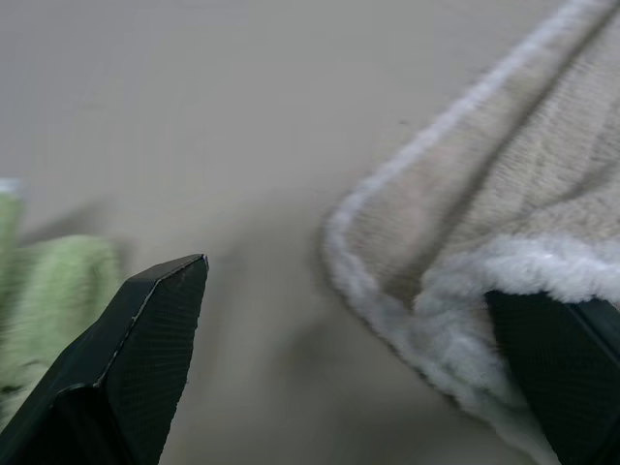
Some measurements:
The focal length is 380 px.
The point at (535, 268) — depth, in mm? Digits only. 72
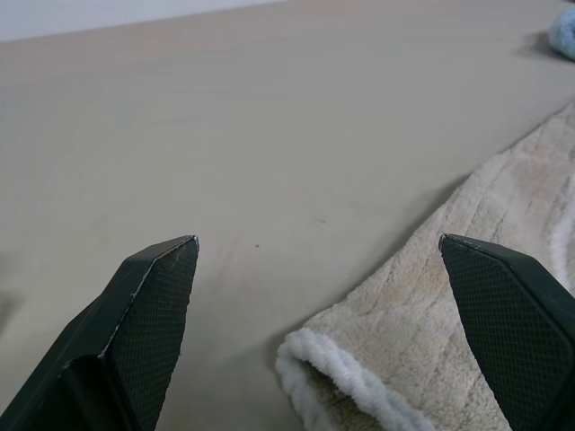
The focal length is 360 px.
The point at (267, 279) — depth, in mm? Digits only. 174
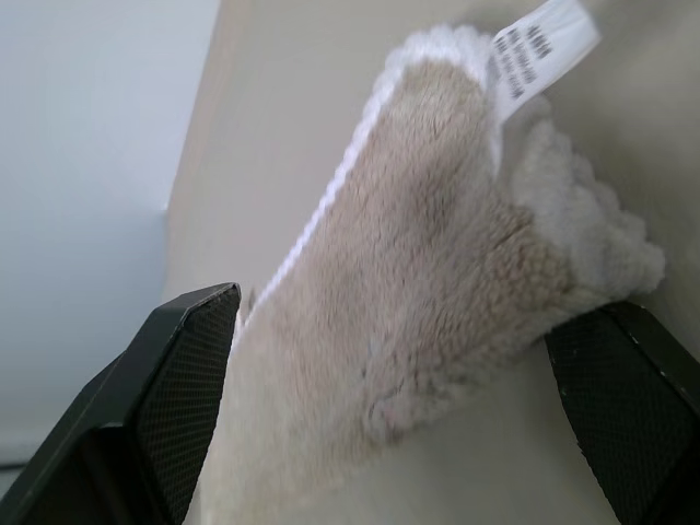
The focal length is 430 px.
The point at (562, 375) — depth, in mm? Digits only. 76
